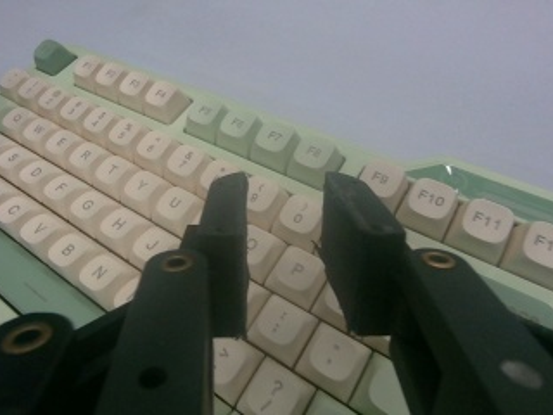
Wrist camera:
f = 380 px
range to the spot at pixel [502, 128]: 0.209 metres
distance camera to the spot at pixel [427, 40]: 0.263 metres
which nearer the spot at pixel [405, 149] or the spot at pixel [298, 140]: the spot at pixel [298, 140]
